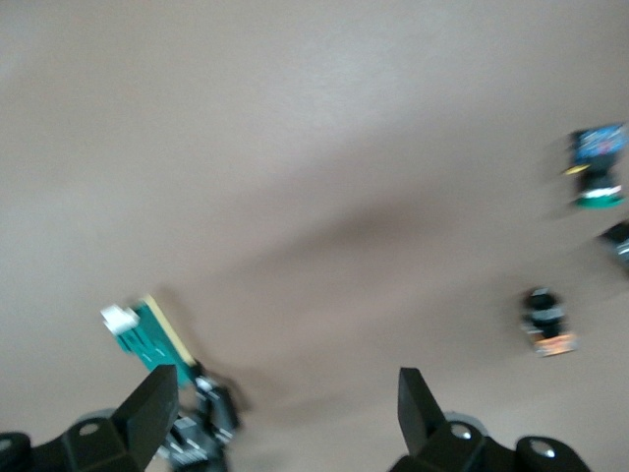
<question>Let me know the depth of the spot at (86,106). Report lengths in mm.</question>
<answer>421 mm</answer>
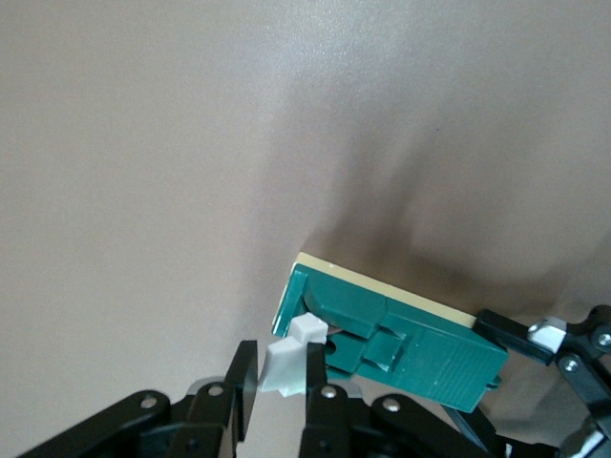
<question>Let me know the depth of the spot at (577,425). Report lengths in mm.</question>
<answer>221 mm</answer>
